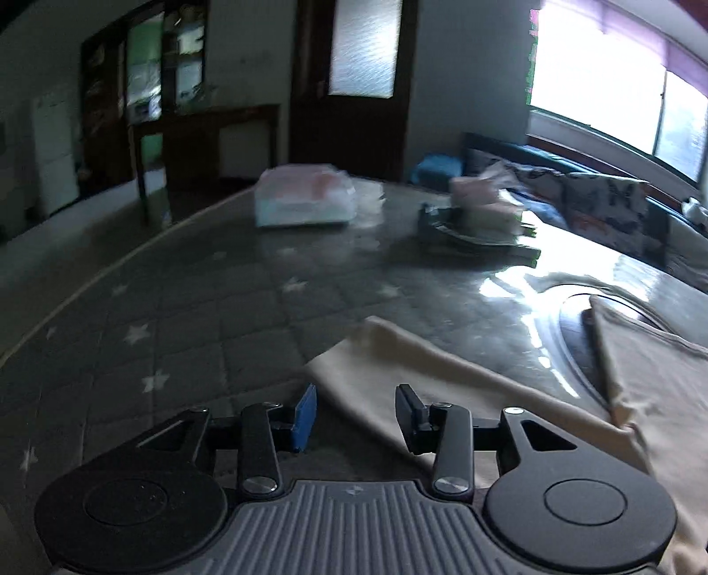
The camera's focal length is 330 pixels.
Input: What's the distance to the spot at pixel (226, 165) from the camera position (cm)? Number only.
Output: 227.5
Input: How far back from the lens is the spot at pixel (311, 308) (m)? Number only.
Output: 0.269
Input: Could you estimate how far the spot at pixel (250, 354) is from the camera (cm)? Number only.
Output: 22.2
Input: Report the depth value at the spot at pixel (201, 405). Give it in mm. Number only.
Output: 182
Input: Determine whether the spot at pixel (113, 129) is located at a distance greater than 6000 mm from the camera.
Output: No
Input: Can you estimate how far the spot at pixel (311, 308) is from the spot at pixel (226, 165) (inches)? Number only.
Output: 98.9
